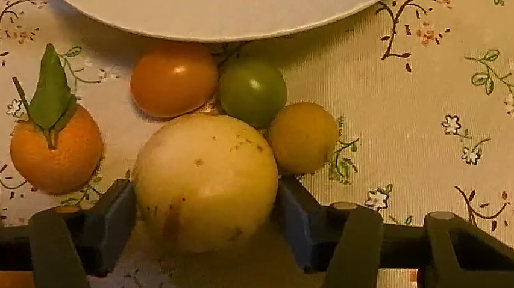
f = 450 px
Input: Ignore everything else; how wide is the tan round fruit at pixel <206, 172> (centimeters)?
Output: 4.2 centimeters.
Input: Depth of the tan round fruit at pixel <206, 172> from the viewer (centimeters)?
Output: 12.3 centimeters.
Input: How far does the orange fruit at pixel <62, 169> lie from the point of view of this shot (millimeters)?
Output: 164 millimeters.
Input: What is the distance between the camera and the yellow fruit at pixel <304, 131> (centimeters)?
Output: 15.1 centimeters.
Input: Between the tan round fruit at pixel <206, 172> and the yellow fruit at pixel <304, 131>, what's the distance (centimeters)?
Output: 4.4 centimeters.
